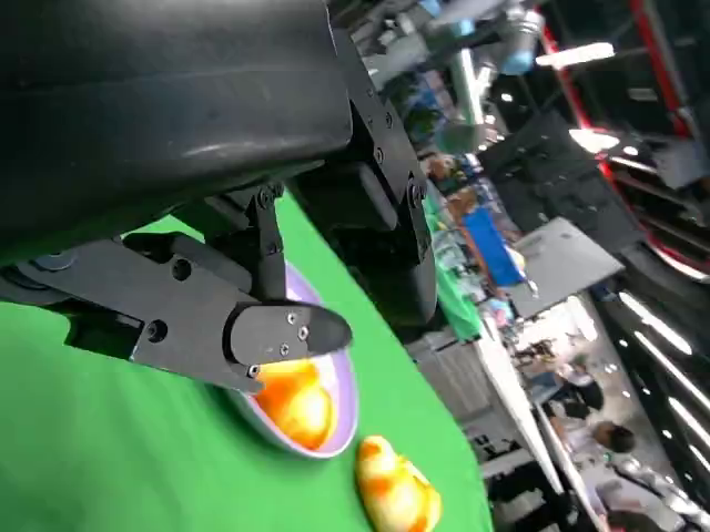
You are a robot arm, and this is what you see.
Of the loose bun at pixel (396, 488) and the spot at pixel (427, 432), the one farther from the camera is the spot at pixel (427, 432).
The plate at pixel (342, 390) appears at a camera distance of 1.4 ft.
Of the spot at pixel (631, 310) and the spot at pixel (545, 300), the one with the larger depth is the spot at pixel (631, 310).
Along the camera's viewing axis, the spot at pixel (478, 236) is 4.1 ft out.
Between the spot at pixel (509, 155) and the spot at pixel (455, 227), the object deeper in the scene is the spot at pixel (509, 155).
The spot at pixel (533, 172) lies at roughly 7.7 ft from the camera.
